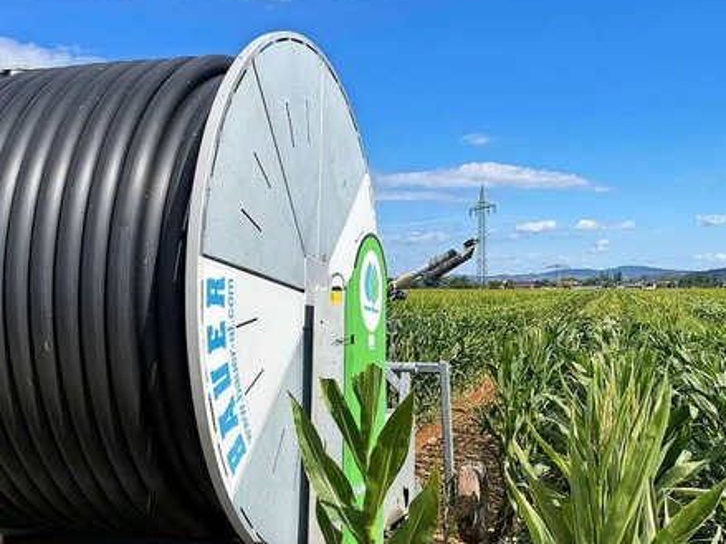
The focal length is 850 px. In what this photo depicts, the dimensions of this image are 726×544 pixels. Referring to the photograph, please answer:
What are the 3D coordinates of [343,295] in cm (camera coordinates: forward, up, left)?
(322, -9, 8)

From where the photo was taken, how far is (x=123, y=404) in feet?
8.46

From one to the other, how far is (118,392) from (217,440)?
0.38 meters

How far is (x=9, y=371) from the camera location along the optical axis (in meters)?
2.64

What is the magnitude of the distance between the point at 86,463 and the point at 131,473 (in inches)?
5.9

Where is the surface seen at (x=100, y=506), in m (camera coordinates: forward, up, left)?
(2.83, -0.80, 0.89)

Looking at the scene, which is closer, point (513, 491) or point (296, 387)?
point (513, 491)

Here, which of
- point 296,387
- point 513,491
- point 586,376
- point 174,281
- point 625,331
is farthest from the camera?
point 625,331

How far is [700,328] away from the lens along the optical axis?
11146 millimetres

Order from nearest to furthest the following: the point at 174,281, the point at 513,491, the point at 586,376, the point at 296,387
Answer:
the point at 513,491, the point at 174,281, the point at 296,387, the point at 586,376

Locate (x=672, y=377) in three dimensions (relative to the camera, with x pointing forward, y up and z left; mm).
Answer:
(5914, -733, -2134)

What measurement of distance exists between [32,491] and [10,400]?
397mm

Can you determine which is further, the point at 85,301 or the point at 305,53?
the point at 305,53

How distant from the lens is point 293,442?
10.0ft

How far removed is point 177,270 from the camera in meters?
2.58

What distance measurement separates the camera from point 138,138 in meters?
2.76

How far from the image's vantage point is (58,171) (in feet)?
8.98

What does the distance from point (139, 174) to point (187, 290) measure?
1.69ft

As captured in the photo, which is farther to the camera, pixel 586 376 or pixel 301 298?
pixel 586 376

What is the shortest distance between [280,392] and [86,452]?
2.17 feet

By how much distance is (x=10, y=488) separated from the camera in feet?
9.39

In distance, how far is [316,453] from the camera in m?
2.20

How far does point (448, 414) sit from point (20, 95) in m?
2.73
